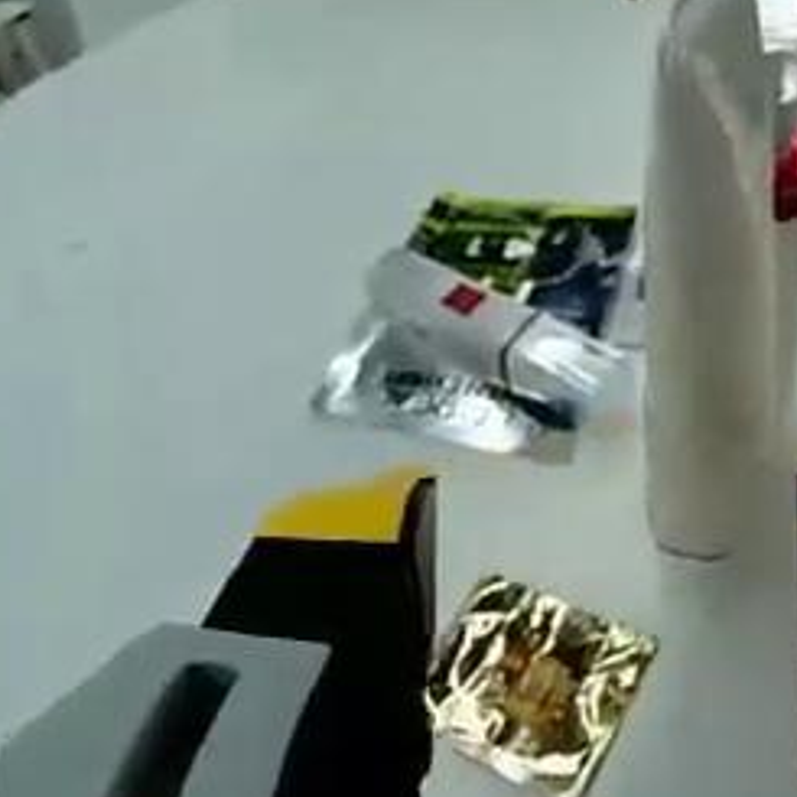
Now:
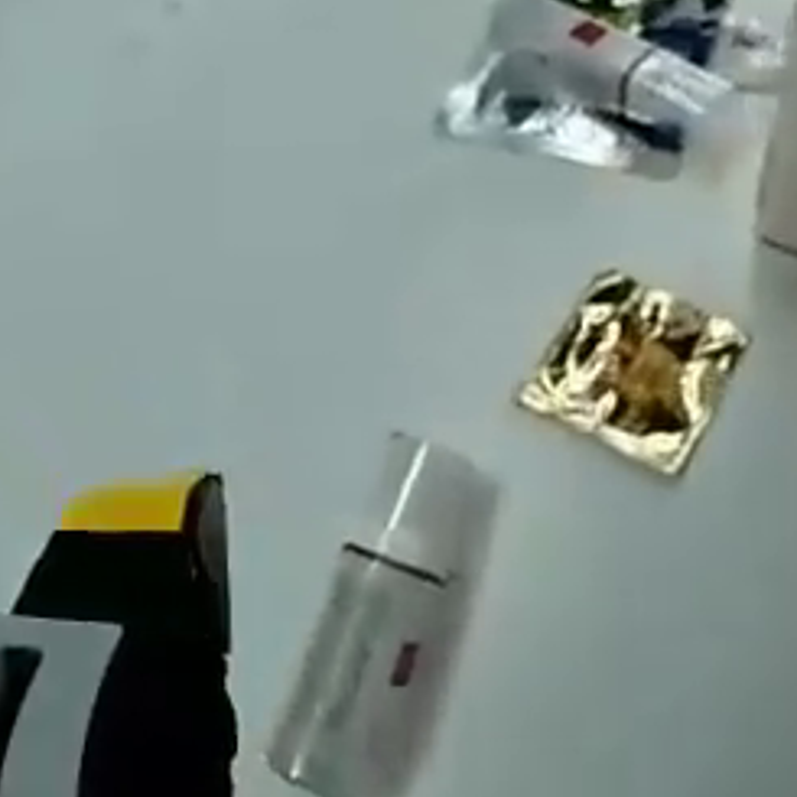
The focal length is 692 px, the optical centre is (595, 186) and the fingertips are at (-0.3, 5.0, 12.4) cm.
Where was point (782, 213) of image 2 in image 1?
[672, 511]
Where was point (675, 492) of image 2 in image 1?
out of view
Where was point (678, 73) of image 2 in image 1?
[564, 342]
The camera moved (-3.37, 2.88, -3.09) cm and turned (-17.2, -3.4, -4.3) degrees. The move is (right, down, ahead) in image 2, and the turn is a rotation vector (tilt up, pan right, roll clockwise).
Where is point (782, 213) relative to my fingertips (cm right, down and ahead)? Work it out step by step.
In image 1: (672, 511)
Lens distortion: large, but it has little effect on this depth
With the camera's turn undone = (672, 511) rotated by (17.2, 3.4, 4.3) degrees = (690, 290)
Shift in x = 690 − 782 = -92 px
Pixels from centre = 690 − 595 = 95 px
Depth = (focal length × move right − pixels from centre × move ahead) ÷ shift = (692 × (-3.37) − 95 × (-3.09)) ÷ (-92) = (-2332.04 − (-293.55)) ÷ (-92) = -2038.49 ÷ (-92) = 22.2 cm
Right of the camera = (x − centre x) × depth ÷ focal length = (782 − 595) × 22.2 ÷ 692 = 6.0 cm
Down from the camera = (y − centre y) × depth ÷ focal length = (213 − 186) × 22.2 ÷ 692 = 0.9 cm
Offset = (right, down, depth) − fingertips = (6.0, 0.9, 22.2) − (-0.3, 5.0, 12.4) = (6.3, -4.1, 9.8) cm
Between the fingers? no
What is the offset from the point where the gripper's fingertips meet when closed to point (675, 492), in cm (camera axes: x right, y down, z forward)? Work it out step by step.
In image 1: out of view, so can't triangulate
Estimated depth ≈ 20.9 cm
Right of the camera ≈ 2.6 cm
Down from the camera ≈ 10.0 cm
Offset = (right, down, depth) − fingertips = (2.6, 10.0, 20.9) − (-0.3, 5.0, 12.4) = (2.9, 5.0, 8.5) cm
Between the fingers? no
